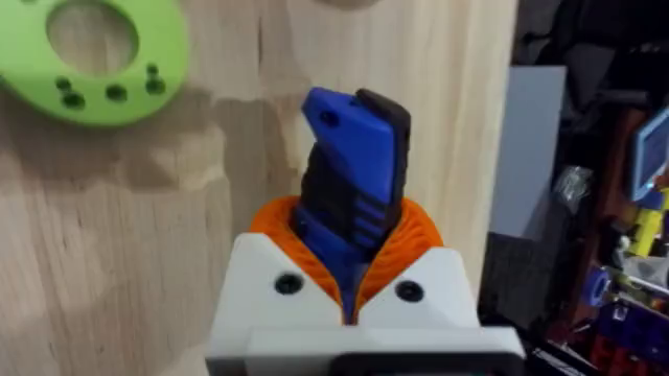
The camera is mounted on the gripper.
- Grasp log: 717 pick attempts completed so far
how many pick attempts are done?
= 717 pick attempts
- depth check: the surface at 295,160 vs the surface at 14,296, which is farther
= surface at 295,160
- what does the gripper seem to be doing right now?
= It seems to be picking up or holding a blue and black object.
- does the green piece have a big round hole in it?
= Yes, it has a big round hole.
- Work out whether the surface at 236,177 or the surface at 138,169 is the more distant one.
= surface at 236,177
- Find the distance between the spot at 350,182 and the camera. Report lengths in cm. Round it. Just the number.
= 16
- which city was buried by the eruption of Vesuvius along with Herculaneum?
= Pompeii
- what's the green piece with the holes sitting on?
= A light wooden surface
